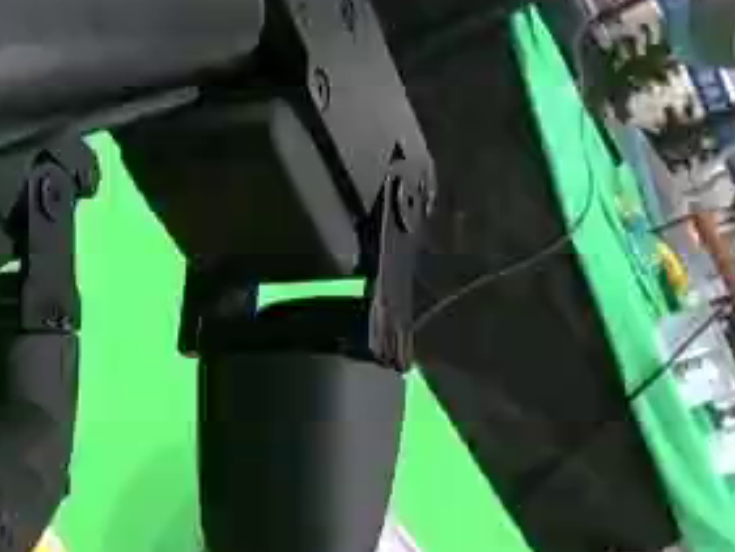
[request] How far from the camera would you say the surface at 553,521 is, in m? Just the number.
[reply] 1.146
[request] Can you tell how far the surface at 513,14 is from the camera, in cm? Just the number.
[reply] 92.3
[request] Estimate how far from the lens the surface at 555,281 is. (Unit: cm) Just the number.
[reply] 102.9
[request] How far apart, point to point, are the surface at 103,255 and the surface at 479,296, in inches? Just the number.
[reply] 29.2
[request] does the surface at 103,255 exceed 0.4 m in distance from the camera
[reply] No
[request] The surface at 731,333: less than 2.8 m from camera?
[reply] Yes
